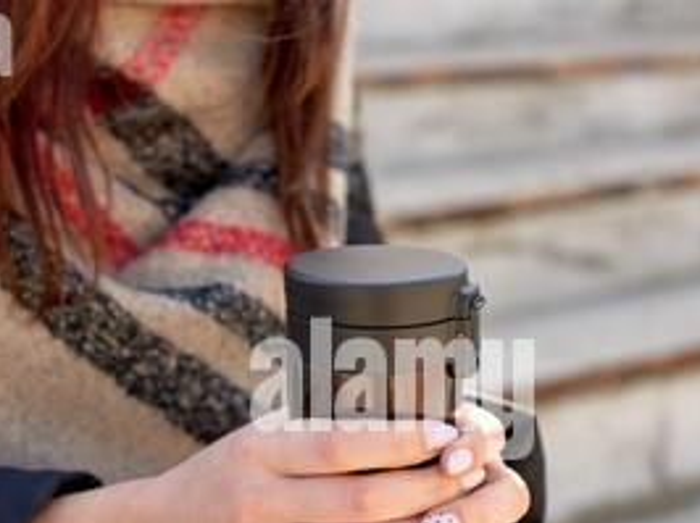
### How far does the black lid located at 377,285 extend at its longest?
The true length of the black lid located at 377,285, not its pixel size, is 3.0 in.

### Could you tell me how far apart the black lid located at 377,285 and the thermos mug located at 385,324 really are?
A string stretched from the black lid located at 377,285 to the thermos mug located at 385,324 would measure 0.6 in.

